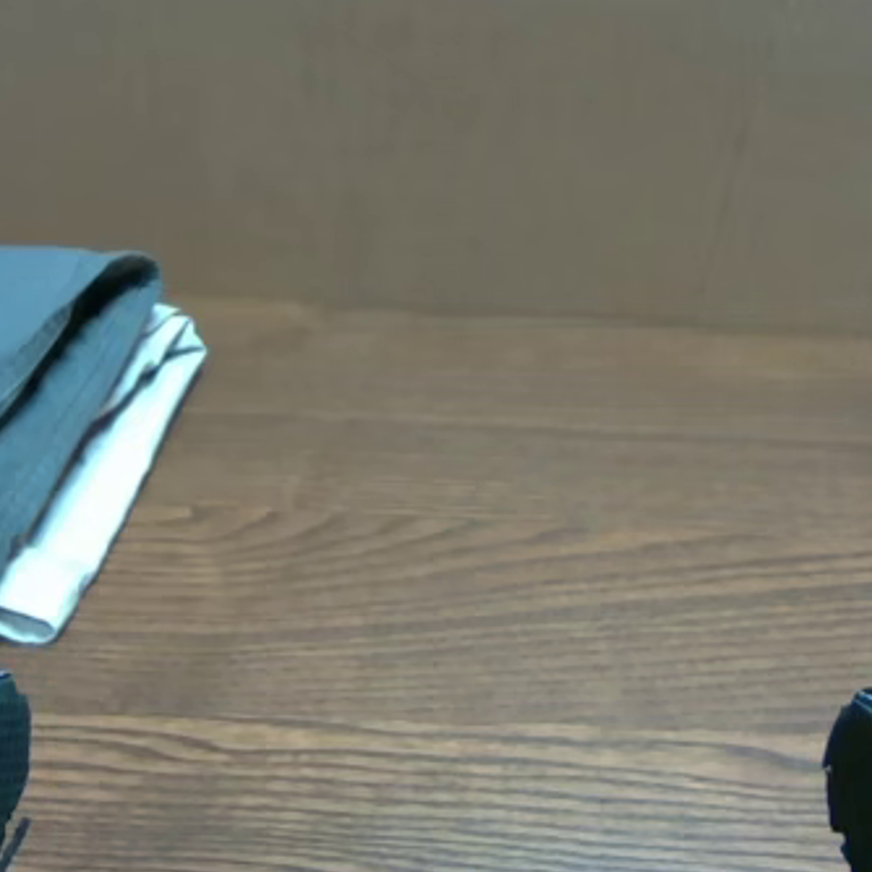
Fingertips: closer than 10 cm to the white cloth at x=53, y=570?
No
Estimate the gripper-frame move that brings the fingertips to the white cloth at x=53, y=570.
Left 15.1 cm, down 12.8 cm, forward 20.3 cm
